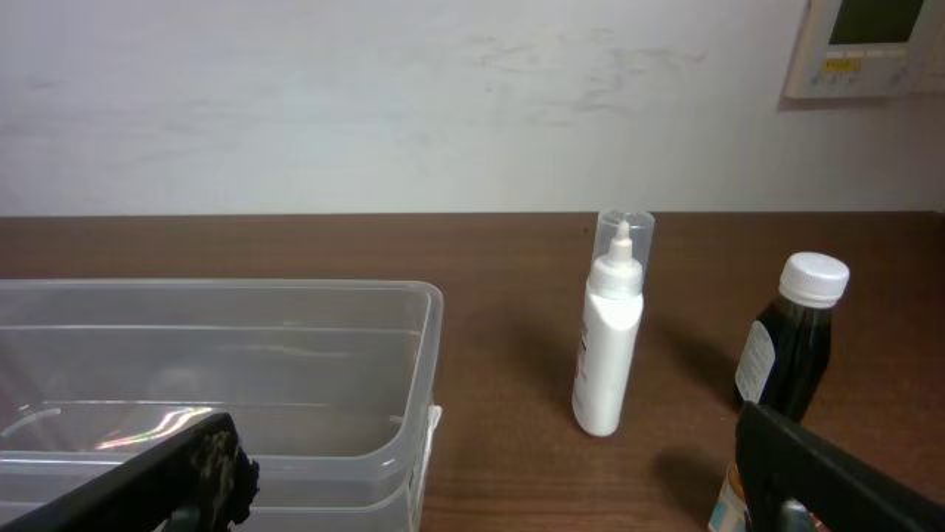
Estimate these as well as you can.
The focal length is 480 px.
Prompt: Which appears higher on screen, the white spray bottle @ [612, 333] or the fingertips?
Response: The white spray bottle @ [612, 333].

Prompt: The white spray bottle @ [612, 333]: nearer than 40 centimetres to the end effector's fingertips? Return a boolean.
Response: True

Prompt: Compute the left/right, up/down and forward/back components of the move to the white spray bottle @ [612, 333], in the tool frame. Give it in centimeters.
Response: 7.7 centimetres to the right, 7.1 centimetres down, 15.0 centimetres forward.

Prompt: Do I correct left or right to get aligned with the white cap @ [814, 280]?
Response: Right.

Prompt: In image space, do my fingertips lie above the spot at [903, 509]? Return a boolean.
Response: True.

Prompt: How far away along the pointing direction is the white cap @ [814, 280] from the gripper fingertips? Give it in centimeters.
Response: 16.3 centimetres.

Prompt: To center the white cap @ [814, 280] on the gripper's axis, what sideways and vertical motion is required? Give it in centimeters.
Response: 18.8 centimetres to the right, 4.4 centimetres down.

